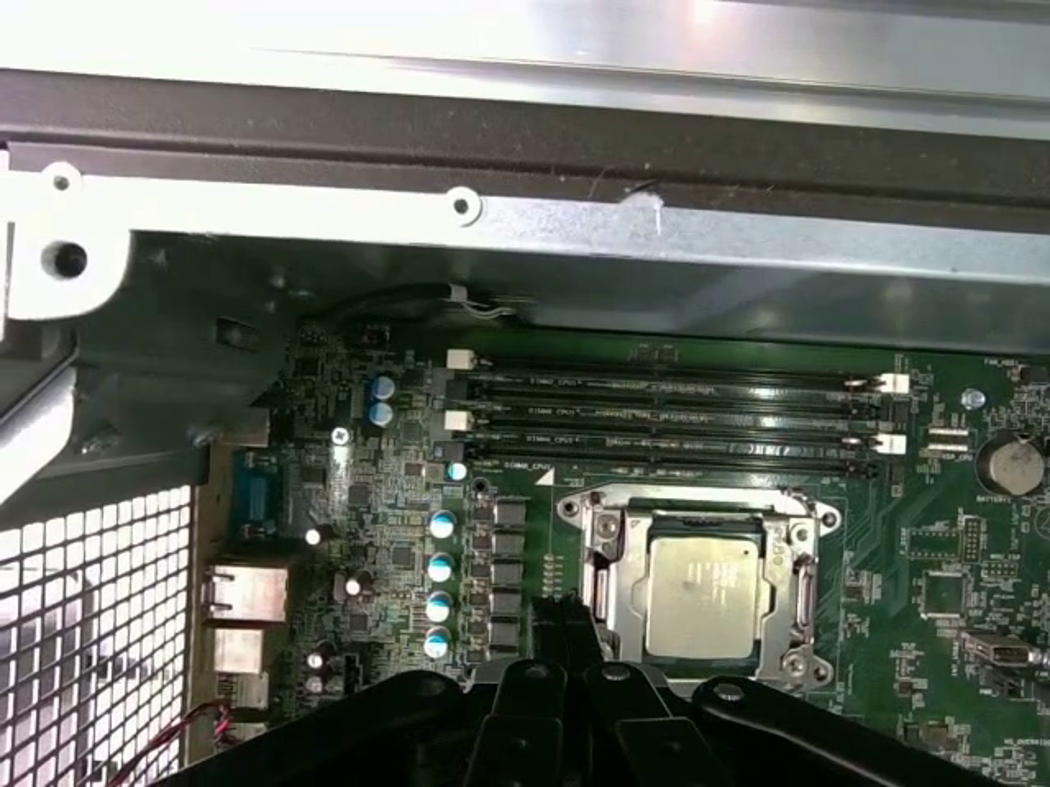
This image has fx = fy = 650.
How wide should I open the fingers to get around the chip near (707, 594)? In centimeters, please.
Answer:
4.0 centimeters
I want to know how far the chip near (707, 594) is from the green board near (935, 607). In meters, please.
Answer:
0.089 meters
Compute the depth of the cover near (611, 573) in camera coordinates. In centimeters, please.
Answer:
22.7 centimeters
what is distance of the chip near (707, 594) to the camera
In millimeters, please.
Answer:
226 millimeters
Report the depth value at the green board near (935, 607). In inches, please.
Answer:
9.3 inches
